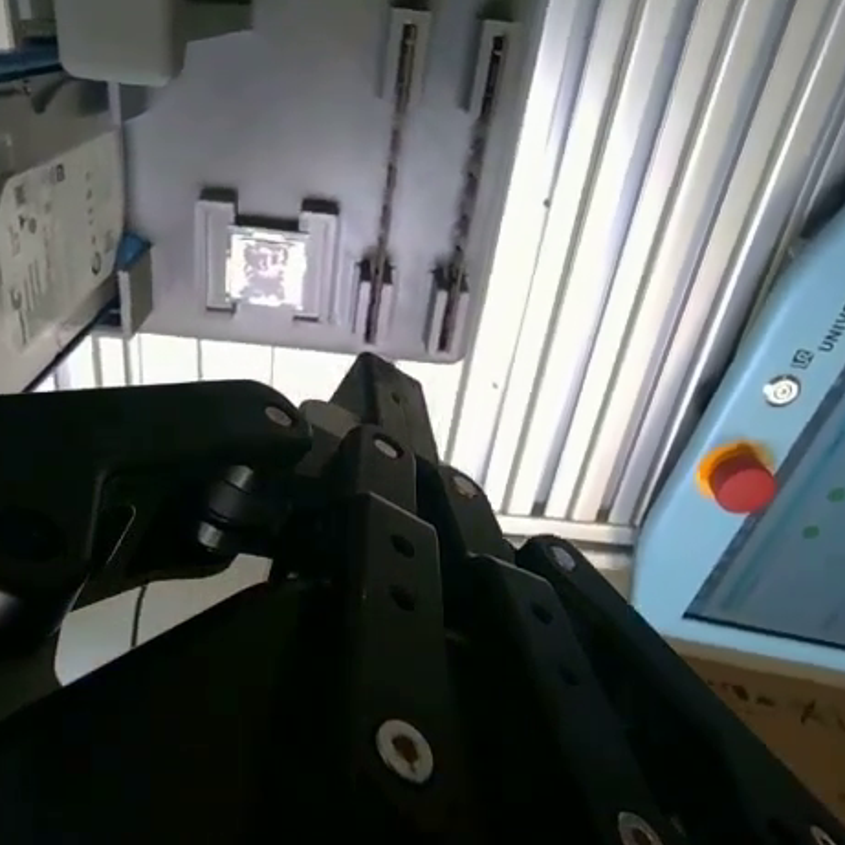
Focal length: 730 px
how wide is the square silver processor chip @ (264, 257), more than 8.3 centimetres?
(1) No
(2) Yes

1

